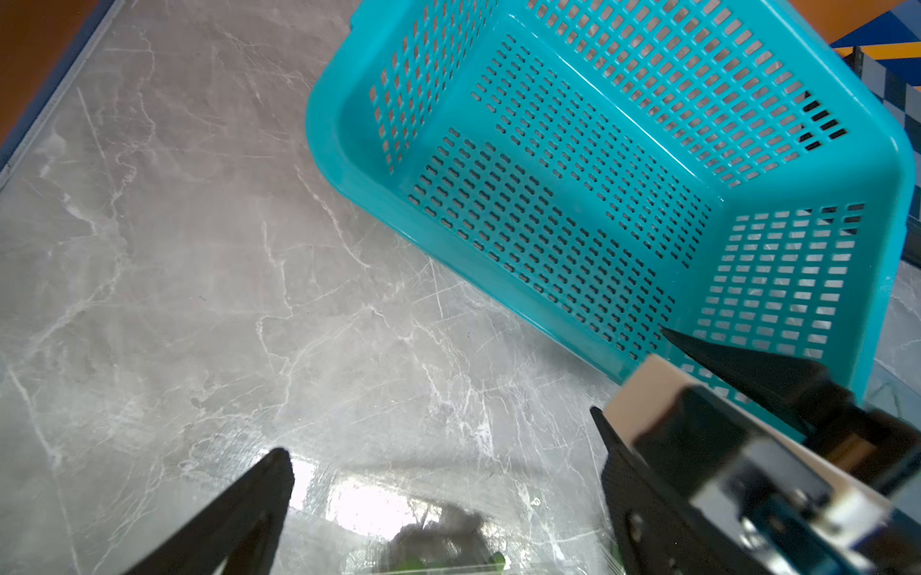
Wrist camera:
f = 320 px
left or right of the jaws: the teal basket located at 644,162 Right
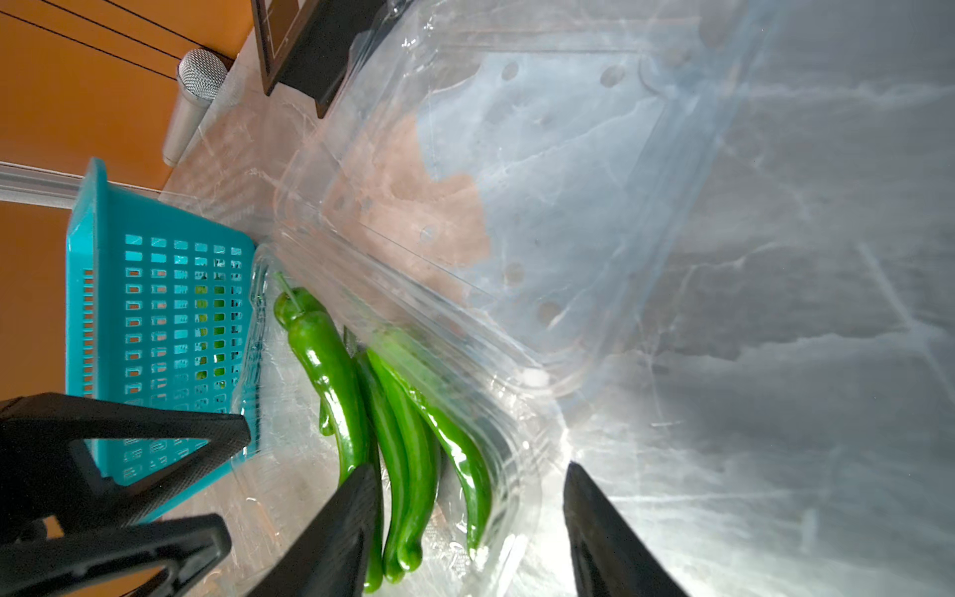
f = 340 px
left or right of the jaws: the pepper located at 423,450 Left
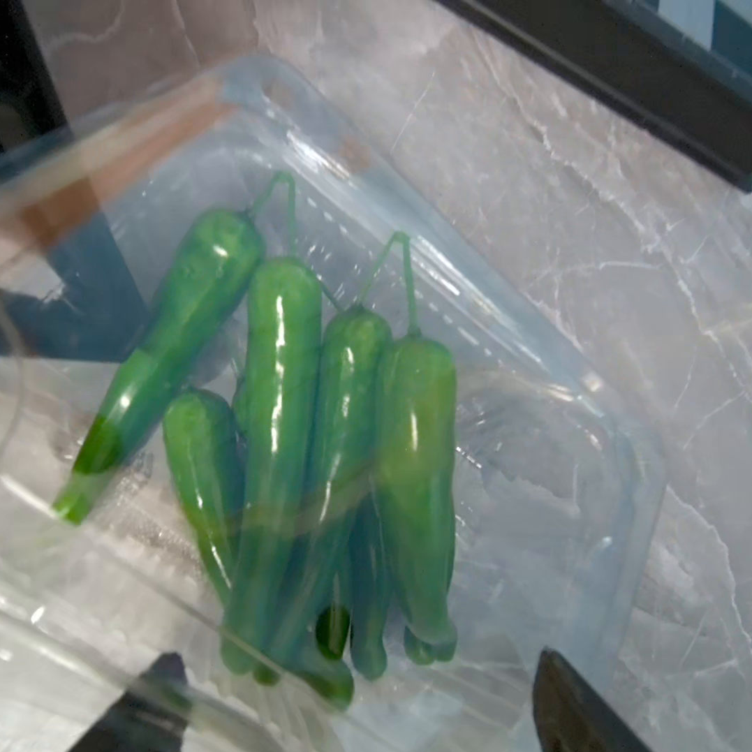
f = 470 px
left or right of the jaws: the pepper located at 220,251 Left
